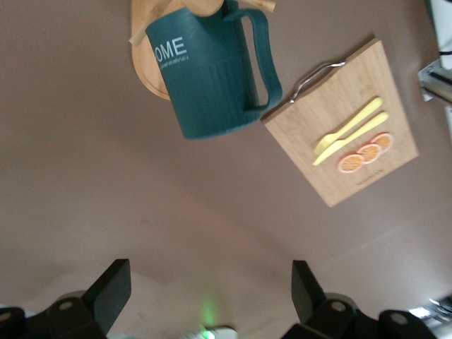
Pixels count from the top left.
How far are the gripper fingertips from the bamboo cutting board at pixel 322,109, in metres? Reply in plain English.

The bamboo cutting board at pixel 322,109 lies roughly 0.44 m from the fingertips.

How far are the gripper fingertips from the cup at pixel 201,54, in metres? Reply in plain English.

The cup at pixel 201,54 lies roughly 0.15 m from the fingertips.

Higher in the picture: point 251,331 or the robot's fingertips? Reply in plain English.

In the picture, the robot's fingertips appear higher than point 251,331.

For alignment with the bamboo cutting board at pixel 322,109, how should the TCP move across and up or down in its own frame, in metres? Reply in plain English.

The alignment correction needed for the bamboo cutting board at pixel 322,109 in the gripper frame is 0.19 m right and 0.15 m up.

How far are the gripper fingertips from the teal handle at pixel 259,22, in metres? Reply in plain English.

The teal handle at pixel 259,22 lies roughly 0.17 m from the fingertips.

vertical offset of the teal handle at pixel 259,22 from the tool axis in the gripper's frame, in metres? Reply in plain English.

The gripper's vertical error to the teal handle at pixel 259,22, expressed in its own frame, is 0.16 m up.

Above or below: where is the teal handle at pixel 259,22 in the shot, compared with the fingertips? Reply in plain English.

In the shot, the teal handle at pixel 259,22 is above the fingertips.

